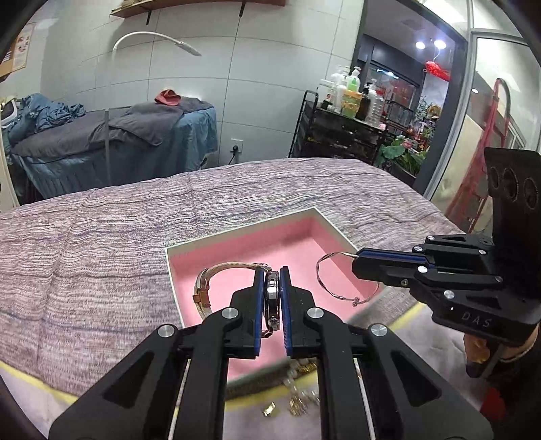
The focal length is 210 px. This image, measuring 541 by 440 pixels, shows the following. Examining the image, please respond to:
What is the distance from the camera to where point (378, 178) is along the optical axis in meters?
0.50

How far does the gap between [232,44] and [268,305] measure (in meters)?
1.41

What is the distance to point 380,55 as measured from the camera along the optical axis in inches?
117.30

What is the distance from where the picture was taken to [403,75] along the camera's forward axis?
3172mm

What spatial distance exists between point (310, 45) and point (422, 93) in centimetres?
452.1

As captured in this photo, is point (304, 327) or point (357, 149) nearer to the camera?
point (304, 327)

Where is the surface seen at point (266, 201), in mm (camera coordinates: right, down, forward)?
(-5, -30, 361)

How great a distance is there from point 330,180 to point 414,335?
0.35 meters

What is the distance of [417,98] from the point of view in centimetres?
339.7

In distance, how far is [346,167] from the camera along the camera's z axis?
502mm

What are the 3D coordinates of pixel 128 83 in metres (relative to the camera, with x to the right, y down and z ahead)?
(-1.040, -0.996, 1.016)

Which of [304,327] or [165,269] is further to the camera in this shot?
[165,269]

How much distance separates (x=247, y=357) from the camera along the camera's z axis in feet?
0.22

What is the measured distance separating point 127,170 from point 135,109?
0.907 feet

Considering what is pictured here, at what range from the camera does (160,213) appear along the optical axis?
0.31 metres

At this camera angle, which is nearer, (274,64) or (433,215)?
(433,215)

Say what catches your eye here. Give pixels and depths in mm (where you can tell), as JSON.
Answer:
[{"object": "pale band", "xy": [234, 265]}, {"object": "purple knit blanket", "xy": [101, 237], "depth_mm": 240}, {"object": "wristwatch", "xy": [272, 298], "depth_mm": 106}, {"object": "thin silver bangle", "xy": [333, 279]}, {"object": "open box", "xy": [236, 242], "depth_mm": 245}]

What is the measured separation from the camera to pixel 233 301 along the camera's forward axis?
3.66 inches
